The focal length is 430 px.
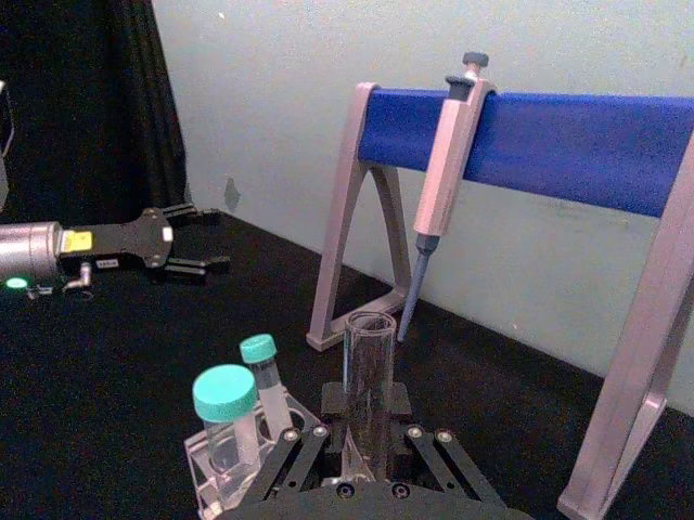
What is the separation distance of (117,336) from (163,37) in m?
0.692

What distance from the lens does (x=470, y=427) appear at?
0.369 meters

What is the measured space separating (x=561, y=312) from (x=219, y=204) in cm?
73.6

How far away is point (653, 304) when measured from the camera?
0.247 m

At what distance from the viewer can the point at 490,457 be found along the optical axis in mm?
339

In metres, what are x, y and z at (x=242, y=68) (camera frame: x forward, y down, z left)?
(0.730, -0.330, 0.175)

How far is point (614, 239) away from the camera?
0.388 metres

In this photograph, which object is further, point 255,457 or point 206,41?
point 206,41

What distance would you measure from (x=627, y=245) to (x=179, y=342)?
47.4 centimetres

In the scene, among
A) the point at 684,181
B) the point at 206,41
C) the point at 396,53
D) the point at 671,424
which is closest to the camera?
the point at 684,181

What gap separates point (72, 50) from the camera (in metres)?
0.832

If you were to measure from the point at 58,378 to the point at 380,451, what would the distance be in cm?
43.4

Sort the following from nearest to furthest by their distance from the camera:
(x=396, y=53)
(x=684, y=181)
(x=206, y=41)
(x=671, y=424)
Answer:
(x=684, y=181) → (x=671, y=424) → (x=396, y=53) → (x=206, y=41)

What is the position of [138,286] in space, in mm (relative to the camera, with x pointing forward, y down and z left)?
(626, 39, 304)

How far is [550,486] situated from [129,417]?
1.175 feet

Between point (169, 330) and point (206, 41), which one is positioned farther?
point (206, 41)

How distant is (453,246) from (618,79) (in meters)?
0.235

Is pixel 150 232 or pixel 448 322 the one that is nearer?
pixel 150 232

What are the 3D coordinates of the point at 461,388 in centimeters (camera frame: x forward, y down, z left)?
(41.3, 12.4, -11.3)

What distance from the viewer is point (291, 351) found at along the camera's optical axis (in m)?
0.476

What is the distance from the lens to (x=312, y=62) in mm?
604

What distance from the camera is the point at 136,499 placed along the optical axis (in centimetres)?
31.3

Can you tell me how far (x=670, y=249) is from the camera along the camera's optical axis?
0.239 metres
